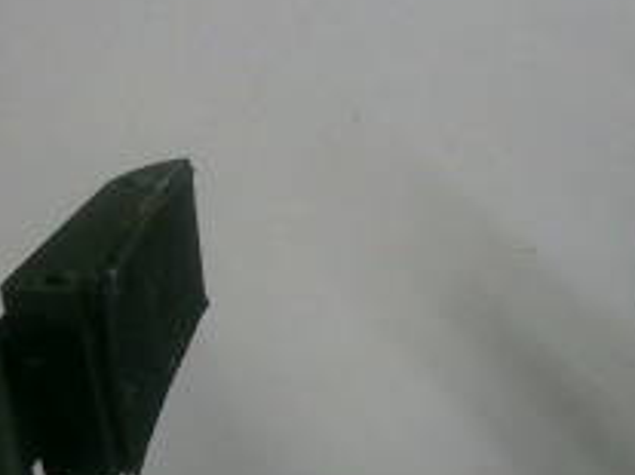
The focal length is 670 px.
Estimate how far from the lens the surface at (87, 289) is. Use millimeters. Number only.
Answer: 72
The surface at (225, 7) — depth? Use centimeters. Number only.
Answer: 24.6
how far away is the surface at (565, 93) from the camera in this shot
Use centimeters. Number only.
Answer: 18.0
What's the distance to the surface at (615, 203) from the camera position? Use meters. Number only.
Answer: 0.159
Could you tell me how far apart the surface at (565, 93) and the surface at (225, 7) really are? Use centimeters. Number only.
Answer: 13.0
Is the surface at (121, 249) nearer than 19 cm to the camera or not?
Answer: Yes.
